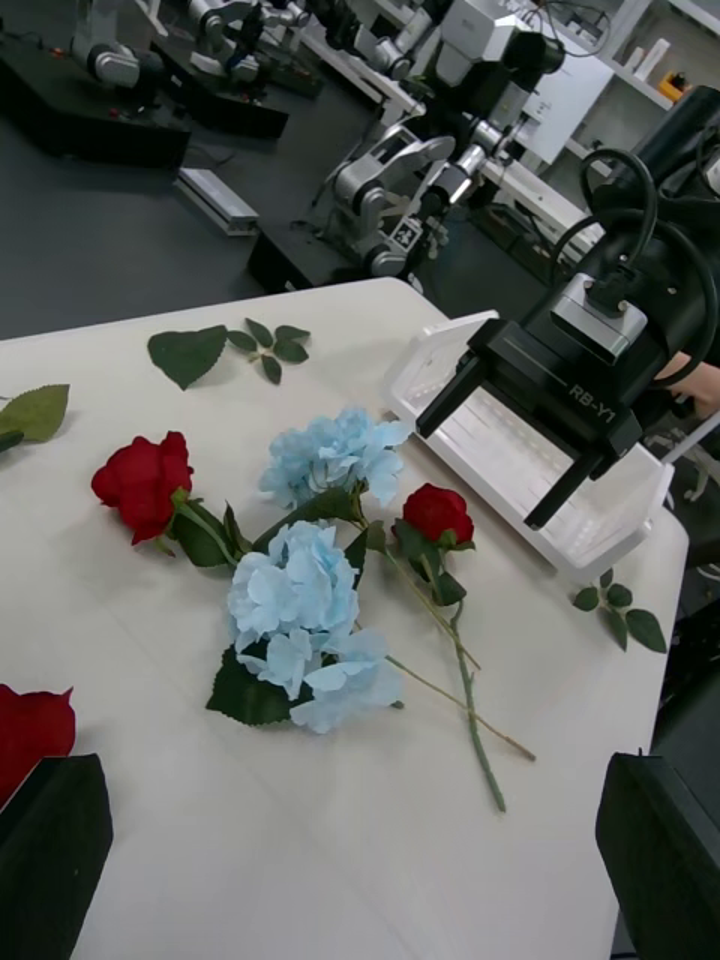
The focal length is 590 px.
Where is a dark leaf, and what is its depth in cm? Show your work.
Pixel: (180, 357)
Opposite edges: (155, 363), (219, 355)
Apparent size = √((219 - 155)² + (363 - 355)²) = 64 px
Physical size ≈ 6.8 cm
Distance = focal length · physical size / apparent size = 590 · 6.8 / 64 = 62.7 cm
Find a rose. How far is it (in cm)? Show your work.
Pixel: (143, 482)
Opposite edges: (117, 509), (188, 454)
Apparent size = √((188 - 117)² + (509 - 454)²) = 90 px
Physical size ≈ 7.1 cm
Distance = focal length · physical size / apparent size = 590 · 7.1 / 90 = 46.5 cm
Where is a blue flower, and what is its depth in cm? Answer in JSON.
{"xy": [345, 452], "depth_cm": 49.5}
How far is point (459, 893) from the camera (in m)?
0.411
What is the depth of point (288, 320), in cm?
82.9
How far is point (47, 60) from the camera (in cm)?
241.2
